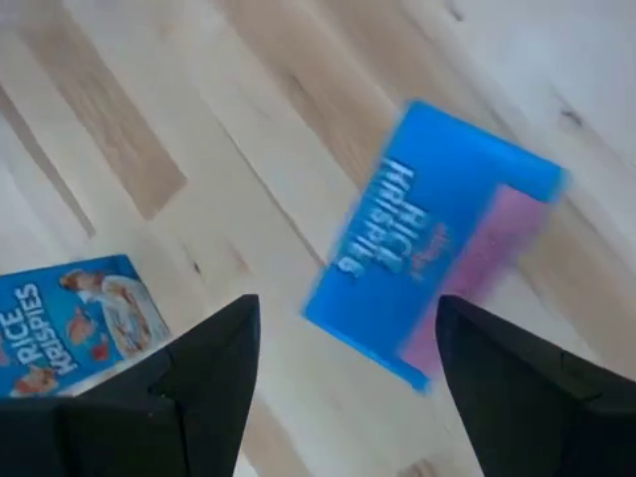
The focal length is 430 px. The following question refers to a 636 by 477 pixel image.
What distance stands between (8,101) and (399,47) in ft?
1.04

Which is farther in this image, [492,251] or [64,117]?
[64,117]

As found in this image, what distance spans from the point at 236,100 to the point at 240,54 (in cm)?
2.7

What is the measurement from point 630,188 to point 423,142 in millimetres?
144

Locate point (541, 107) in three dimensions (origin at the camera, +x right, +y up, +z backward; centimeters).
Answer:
(10.7, 6.3, -20.6)

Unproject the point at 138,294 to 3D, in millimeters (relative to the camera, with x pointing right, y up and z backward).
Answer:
(-129, -40, -303)

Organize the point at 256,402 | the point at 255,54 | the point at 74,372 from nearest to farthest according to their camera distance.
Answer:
1. the point at 74,372
2. the point at 255,54
3. the point at 256,402

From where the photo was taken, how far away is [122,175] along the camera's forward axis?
308 millimetres

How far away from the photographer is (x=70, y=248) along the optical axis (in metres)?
0.34

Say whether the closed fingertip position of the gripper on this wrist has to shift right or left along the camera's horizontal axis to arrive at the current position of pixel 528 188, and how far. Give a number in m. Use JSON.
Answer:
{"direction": "right", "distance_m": 0.042}

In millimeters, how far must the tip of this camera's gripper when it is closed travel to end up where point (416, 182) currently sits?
38

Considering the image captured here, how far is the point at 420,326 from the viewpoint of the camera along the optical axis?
11.6 centimetres

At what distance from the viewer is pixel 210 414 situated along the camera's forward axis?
0.07 m

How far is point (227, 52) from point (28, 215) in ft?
0.74

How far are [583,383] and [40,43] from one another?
399 mm

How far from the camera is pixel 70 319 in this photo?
0.826 feet

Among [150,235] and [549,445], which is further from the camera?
[150,235]

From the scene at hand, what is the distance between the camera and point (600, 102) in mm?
197

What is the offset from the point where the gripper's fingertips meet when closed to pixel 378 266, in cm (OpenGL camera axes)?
(0.8, 1.1, -0.8)

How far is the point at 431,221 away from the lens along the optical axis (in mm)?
112

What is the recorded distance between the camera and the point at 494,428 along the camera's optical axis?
0.08m

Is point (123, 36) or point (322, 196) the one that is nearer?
point (322, 196)

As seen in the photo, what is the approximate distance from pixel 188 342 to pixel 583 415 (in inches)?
2.43

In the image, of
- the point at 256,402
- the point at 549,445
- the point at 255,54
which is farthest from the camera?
the point at 256,402

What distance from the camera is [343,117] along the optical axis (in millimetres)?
243

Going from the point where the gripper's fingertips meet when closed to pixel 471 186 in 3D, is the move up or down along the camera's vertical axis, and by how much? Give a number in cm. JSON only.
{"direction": "up", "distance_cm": 3.2}

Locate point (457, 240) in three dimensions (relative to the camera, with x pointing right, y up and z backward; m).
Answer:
(0.036, -0.001, -0.110)
